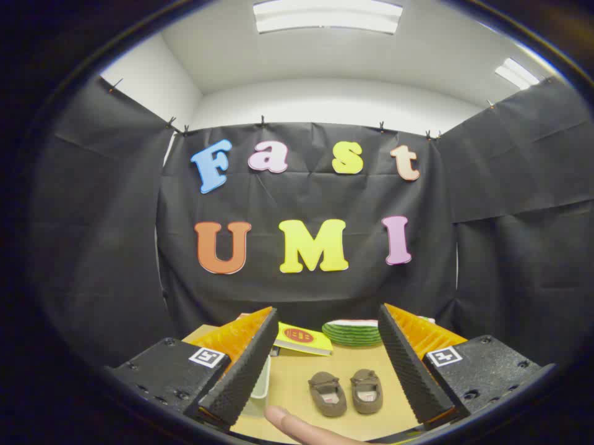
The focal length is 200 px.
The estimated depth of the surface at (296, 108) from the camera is 1517mm.
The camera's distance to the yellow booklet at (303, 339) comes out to 695mm.
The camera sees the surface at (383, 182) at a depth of 1161mm.
